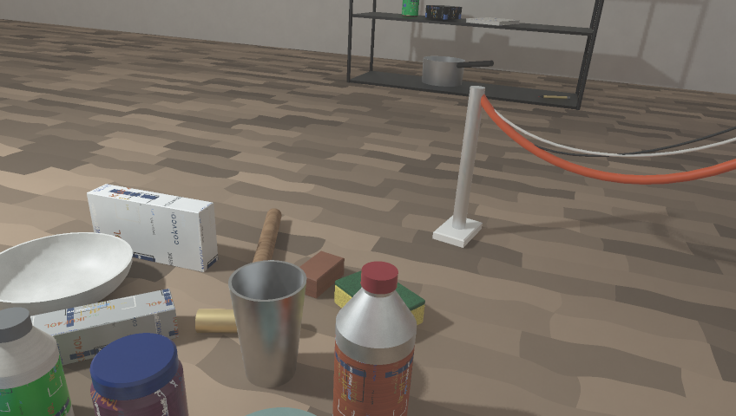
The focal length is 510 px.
1. How distant is the bottle at (374, 347) from the jar at (139, 378) (mm)? Use a full sentence.
Measured point to point, the jar at (139, 378) and the bottle at (374, 347) are 170 mm apart.
2. Could you estimate how far the jar at (139, 378) is from the camera (mm)? Use a full sentence.
The estimated depth of the jar at (139, 378) from the camera is 343 mm.
3. I need the actual distance from the block at (322, 272) to the spot at pixel (30, 98), not the on-screen one. (in mm) Use a full sentence.
The actual distance between the block at (322, 272) and the spot at pixel (30, 98) is close to 1377 mm.
4. Please identify which of the spot at pixel (400, 299) and the box at (157, 225) is nearest the camera. Use a full sentence.
Of the spot at pixel (400, 299) and the box at (157, 225), nearest the camera position is the spot at pixel (400, 299).
5. I'd like to know which is nearer the camera: the spot at pixel (474, 185) or the block at (322, 272). Use a full sentence.
In the depth comparison of the spot at pixel (474, 185) and the block at (322, 272), the closer one is the block at (322, 272).
6. Does the spot at pixel (533, 35) or the bottle at (374, 347) sit farther from the camera? Use a full sentence.
Between the spot at pixel (533, 35) and the bottle at (374, 347), the object deeper in the scene is the spot at pixel (533, 35).
7. Taking depth into account, what's the distance between the spot at pixel (533, 35) and the box at (157, 225) (mm)? Use a full sentence.
The straight-line distance between the spot at pixel (533, 35) and the box at (157, 225) is 2252 mm.
8. checking depth order, the spot at pixel (473, 225) or the spot at pixel (138, 342) nearer the camera? Use a full sentence.
Of the spot at pixel (473, 225) and the spot at pixel (138, 342), the one in front from the camera's view is the spot at pixel (138, 342).
